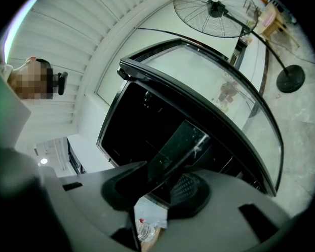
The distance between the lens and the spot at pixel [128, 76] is 0.231 meters.
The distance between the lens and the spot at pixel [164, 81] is 0.149 meters.
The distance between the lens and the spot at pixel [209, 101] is 0.134 meters.
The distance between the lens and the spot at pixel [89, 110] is 1.230 meters.
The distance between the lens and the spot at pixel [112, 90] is 1.231 meters.
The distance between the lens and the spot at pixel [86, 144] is 1.414 meters.
